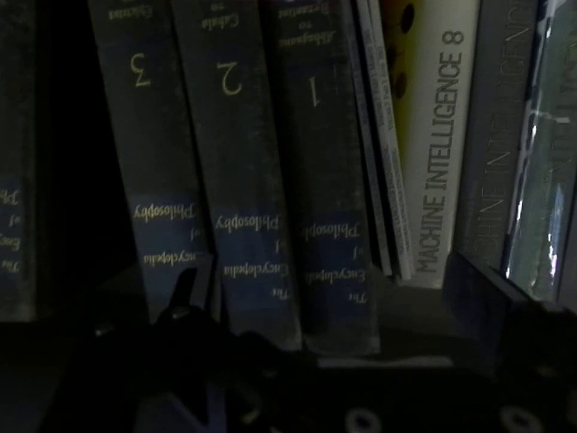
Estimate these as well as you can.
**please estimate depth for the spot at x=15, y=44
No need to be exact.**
21 centimetres

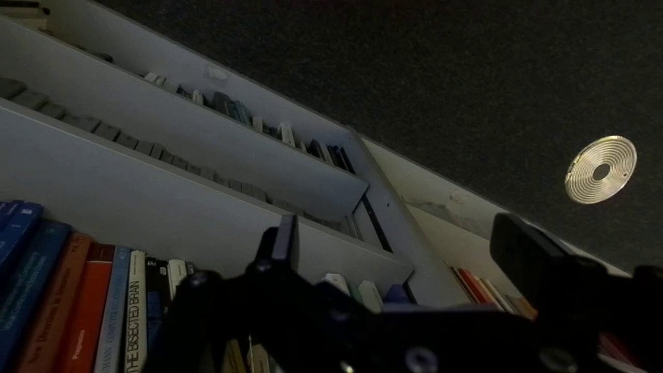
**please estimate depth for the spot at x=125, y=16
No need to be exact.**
107 centimetres

